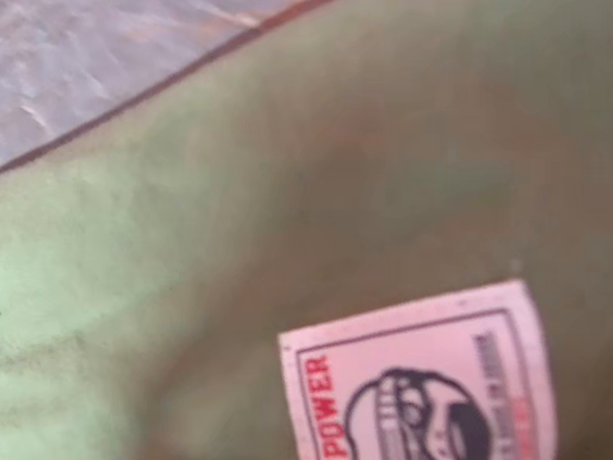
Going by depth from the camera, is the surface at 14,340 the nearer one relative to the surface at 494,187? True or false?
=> False.
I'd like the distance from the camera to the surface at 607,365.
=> 90 millimetres.
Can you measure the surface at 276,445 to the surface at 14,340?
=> 70 millimetres.
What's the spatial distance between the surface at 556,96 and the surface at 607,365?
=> 41 millimetres.
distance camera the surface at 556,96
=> 96 millimetres.
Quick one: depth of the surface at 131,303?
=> 112 millimetres.
